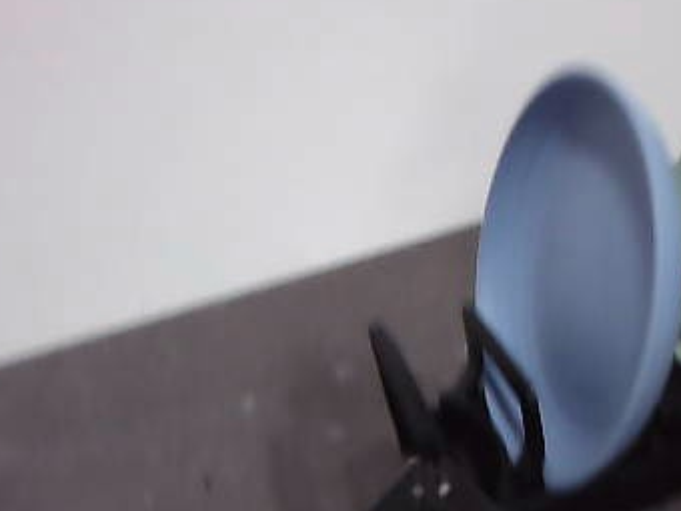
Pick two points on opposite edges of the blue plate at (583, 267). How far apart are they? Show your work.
True size ≈ 18.0 cm
Opposite edges: (559, 490), (600, 79)
Size in the image = √((600 − 559)² + (490 − 79)²) = 413 px
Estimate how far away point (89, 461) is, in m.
0.565
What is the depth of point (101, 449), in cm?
57.5
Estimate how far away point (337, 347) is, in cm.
63.1
